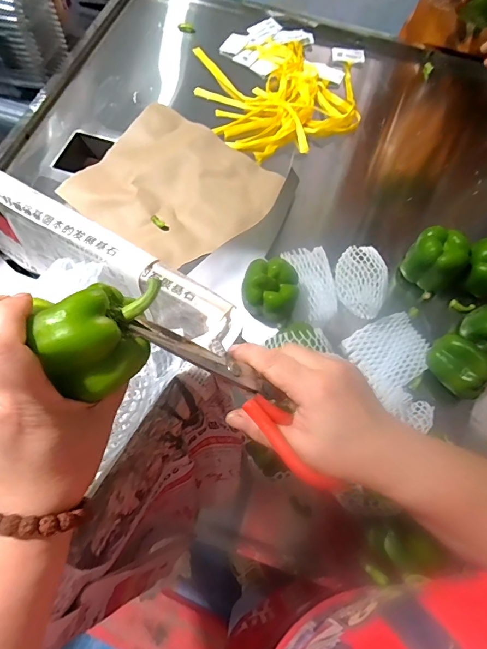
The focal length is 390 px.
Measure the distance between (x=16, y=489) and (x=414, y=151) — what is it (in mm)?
1211

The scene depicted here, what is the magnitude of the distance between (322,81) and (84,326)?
0.882 meters

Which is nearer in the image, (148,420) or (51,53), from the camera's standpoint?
(148,420)

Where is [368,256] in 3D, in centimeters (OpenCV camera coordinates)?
(19.8, -10.8, 61.6)

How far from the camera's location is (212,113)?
32.10 inches

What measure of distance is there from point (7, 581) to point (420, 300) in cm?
65.2

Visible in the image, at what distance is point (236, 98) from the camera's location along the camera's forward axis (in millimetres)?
845

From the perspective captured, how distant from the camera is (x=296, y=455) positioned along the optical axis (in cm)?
27.4

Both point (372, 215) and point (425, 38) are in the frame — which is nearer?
point (425, 38)

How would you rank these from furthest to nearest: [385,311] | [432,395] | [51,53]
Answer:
[51,53] > [385,311] > [432,395]

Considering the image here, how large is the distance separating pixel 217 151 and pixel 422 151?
0.638 metres

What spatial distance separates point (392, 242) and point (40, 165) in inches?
42.60

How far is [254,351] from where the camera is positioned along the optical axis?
0.977 ft

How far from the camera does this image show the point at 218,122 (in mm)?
811

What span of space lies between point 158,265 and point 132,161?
453 millimetres

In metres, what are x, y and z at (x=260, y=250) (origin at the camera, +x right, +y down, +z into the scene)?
(0.028, -0.124, 0.656)

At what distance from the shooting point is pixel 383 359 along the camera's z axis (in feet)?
1.998

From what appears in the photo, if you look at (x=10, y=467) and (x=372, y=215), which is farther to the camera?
(x=372, y=215)

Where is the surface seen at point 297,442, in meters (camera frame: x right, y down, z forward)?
(0.038, 0.084, 0.278)

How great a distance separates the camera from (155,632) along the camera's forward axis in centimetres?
104.8

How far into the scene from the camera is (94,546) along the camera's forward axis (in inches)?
11.03

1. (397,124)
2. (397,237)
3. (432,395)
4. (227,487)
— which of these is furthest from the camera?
(397,237)

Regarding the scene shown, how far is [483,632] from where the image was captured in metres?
0.220
